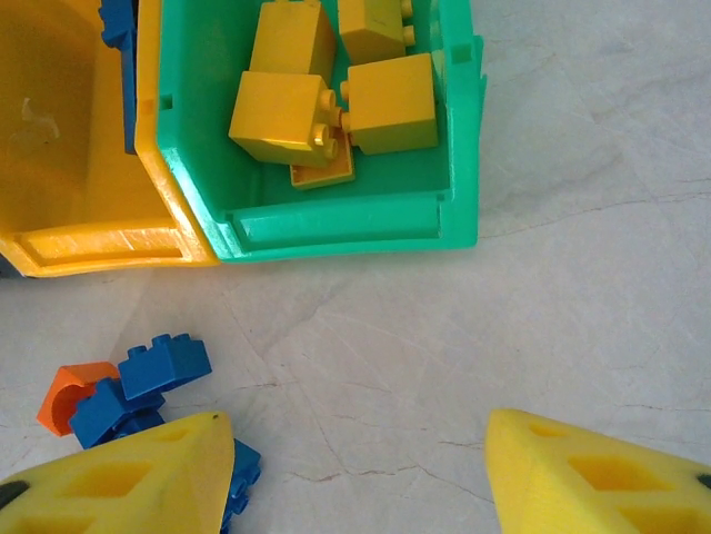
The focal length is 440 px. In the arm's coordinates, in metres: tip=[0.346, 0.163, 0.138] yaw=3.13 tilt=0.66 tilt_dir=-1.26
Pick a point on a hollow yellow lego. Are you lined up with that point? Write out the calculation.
Hollow yellow lego: at (391, 117)
Spot straight below the gripper: (417, 381)
Gap right in the picture ≈ -0.003 m
Gap up in the picture ≈ 0.117 m
Picture right, in the arm's axes = (cos(yaw), sin(yaw)) = (cos(3.13), sin(3.13)) = (-1.000, 0.012)
Picture up, in the arm's axes = (-sin(yaw), cos(yaw)) = (-0.012, -1.000)
Move = gap right × picture right + gap up × picture up = -0.003 × (-1.000, 0.012) + 0.117 × (-0.012, -1.000) = (0.002, -0.117) m
New position = tip + move = (0.346, 0.163) + (0.002, -0.117) = (0.348, 0.046) m
Length of the move = √(0.002² + (-0.117)²) = 0.117 m
Lined up (within 0.02 m)? 0.117 ≥ 0.02, so no
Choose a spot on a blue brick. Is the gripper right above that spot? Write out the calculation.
Blue brick: at (176, 361)
Spot straight below the gripper: (417, 381)
Gap right in the picture ≈ -0.116 m
Gap up in the picture ≈ 0.010 m
Picture right, in the arm's axes = (cos(yaw), sin(yaw)) = (cos(3.13), sin(3.13)) = (-1.000, 0.012)
Picture up, in the arm's axes = (-sin(yaw), cos(yaw)) = (-0.012, -1.000)
Move = gap right × picture right + gap up × picture up = -0.116 × (-1.000, 0.012) + 0.010 × (-0.012, -1.000) = (0.116, -0.011) m
New position = tip + move = (0.346, 0.163) + (0.116, -0.011) = (0.462, 0.152) m
Length of the move = √(0.116² + (-0.011)²) = 0.117 m
Lined up (within 0.02 m)? 0.117 ≥ 0.02, so no
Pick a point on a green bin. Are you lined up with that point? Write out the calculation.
Green bin: at (411, 200)
Spot straight below the gripper: (417, 381)
Gap right in the picture ≈ 0.005 m
Gap up in the picture ≈ 0.075 m
Picture right, in the arm's axes = (cos(yaw), sin(yaw)) = (cos(3.13), sin(3.13)) = (-1.000, 0.012)
Picture up, in the arm's axes = (-sin(yaw), cos(yaw)) = (-0.012, -1.000)
Move = gap right × picture right + gap up × picture up = 0.005 × (-1.000, 0.012) + 0.075 × (-0.012, -1.000) = (-0.006, -0.075) m
New position = tip + move = (0.346, 0.163) + (-0.006, -0.075) = (0.340, 0.088) m
Length of the move = √((-0.006)² + (-0.075)²) = 0.075 m
Lined up (within 0.02 m)? 0.075 ≥ 0.02, so no
